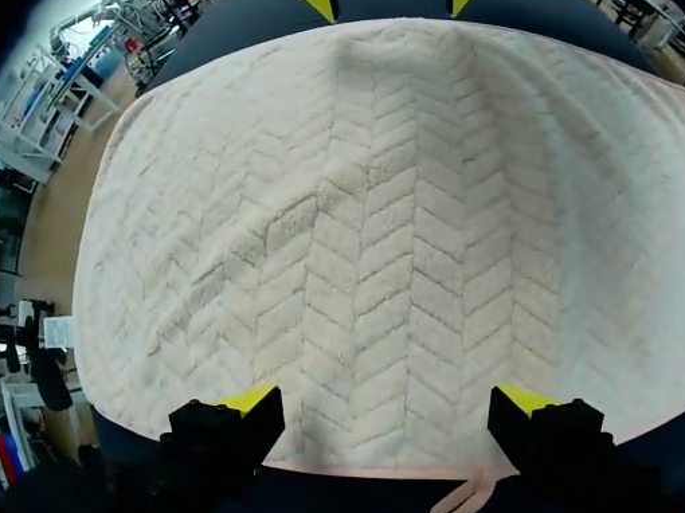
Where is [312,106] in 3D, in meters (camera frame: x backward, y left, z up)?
(-0.166, 0.022, 0.097)

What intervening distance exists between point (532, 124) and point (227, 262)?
20.0 centimetres

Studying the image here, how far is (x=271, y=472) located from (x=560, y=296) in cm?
18.1

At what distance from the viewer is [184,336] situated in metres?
0.145

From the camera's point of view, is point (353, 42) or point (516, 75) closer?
point (516, 75)

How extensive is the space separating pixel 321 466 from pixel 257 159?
0.177 meters

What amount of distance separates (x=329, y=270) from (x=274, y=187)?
2.33 inches

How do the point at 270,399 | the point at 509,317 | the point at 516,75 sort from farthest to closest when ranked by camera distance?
the point at 516,75
the point at 509,317
the point at 270,399

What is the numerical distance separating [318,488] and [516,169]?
0.201 meters

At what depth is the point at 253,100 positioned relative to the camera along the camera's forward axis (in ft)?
0.591

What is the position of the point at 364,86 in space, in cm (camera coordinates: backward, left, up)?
(-16.3, -1.1, 11.2)

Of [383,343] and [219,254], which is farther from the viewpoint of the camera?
[219,254]

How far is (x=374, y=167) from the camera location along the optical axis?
0.146 metres

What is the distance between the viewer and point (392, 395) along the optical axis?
0.118 metres

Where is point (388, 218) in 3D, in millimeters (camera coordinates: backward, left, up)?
(-138, -23, 19)

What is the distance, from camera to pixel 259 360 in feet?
0.437

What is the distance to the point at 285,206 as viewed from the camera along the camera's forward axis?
0.150 metres

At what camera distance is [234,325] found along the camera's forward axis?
140mm

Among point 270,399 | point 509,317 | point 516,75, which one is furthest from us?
point 516,75

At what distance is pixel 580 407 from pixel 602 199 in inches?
5.24

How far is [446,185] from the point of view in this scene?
137 millimetres

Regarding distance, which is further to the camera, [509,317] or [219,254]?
[219,254]

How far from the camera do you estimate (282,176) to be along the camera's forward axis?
156 mm
